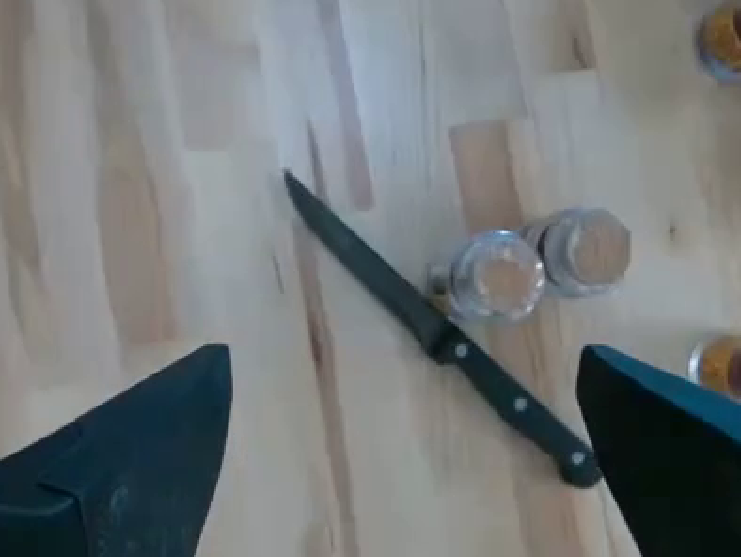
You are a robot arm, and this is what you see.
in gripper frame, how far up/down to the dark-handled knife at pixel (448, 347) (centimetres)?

down by 8.4 centimetres

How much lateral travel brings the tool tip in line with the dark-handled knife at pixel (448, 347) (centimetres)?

right by 3.7 centimetres

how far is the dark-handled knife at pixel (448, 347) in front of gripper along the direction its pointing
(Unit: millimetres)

around 165 millimetres

